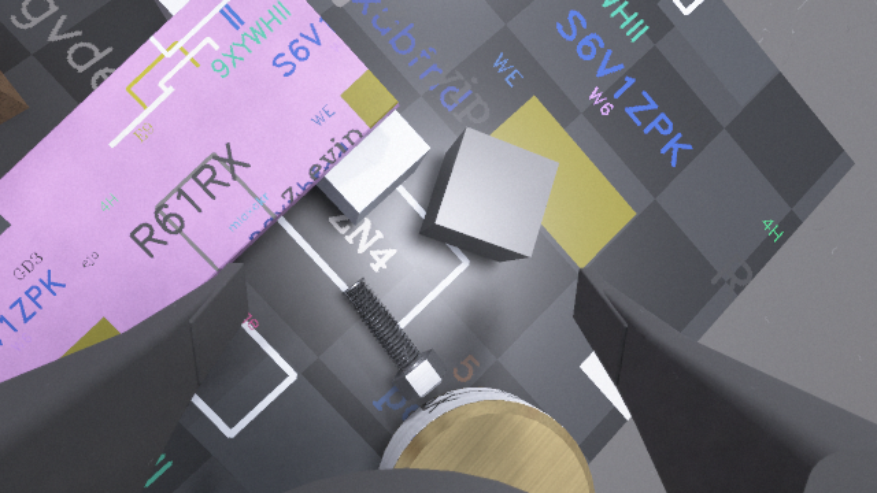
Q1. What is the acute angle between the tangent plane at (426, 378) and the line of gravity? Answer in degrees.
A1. 89

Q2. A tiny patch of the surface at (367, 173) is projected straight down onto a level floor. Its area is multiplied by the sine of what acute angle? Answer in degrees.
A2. 90

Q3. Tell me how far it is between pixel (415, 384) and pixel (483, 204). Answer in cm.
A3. 7.6

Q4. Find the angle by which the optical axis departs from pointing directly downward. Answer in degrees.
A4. 12

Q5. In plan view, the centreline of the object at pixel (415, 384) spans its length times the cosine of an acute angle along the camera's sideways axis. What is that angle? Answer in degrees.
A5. 53

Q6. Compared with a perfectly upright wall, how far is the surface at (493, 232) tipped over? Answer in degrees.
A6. 90

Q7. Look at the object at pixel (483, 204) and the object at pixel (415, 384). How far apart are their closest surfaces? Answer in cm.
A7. 3.1

